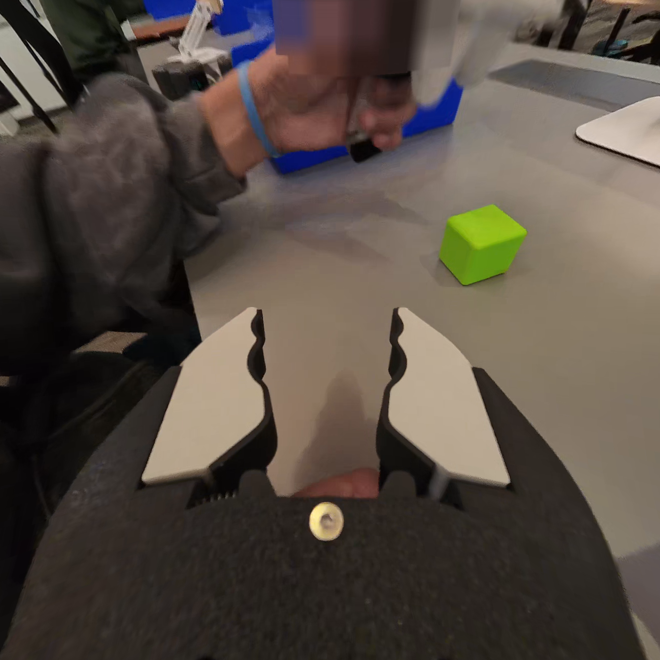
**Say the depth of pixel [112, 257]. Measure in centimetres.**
24.0 cm

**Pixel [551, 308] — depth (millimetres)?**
208 mm

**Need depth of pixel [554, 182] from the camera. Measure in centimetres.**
29.7 cm

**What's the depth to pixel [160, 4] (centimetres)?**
130.1 cm

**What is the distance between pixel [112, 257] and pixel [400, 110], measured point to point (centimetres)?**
26.6 cm

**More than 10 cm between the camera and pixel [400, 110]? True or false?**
true

